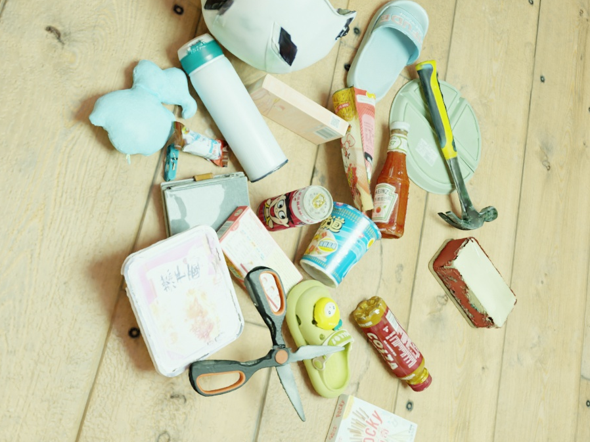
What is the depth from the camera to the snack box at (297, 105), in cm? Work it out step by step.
Edges: (250, 84), (338, 139)
True size across the line of sight ~ 16.2 cm
Apparent size = sqrt((338 - 250)**2 + (139 - 84)**2) = 104 px
Focal length ~ 600 px
Distance = focal length * true size / apparent size = 600 * 16.2 / 104 = 93.5 cm
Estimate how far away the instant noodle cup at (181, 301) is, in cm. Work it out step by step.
Edges: (158, 241), (204, 359)
True size across the line of sight ~ 16.8 cm
Apparent size = sqrt((204 - 158)**2 + (359 - 241)**2) = 127 px
Distance = focal length * true size / apparent size = 600 * 16.8 / 127 = 79.4 cm
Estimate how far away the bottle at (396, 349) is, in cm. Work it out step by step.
Edges: (362, 300), (425, 388)
True size across the line of sight ~ 17.9 cm
Apparent size = sqrt((425 - 362)**2 + (388 - 300)**2) = 108 px
Distance = focal length * true size / apparent size = 600 * 17.9 / 108 = 99.4 cm
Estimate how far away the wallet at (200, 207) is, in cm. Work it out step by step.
Edges: (164, 209), (249, 198)
True size across the line of sight ~ 12.4 cm
Apparent size = sqrt((249 - 164)**2 + (209 - 198)**2) = 86 px
Distance = focal length * true size / apparent size = 600 * 12.4 / 86 = 86.5 cm
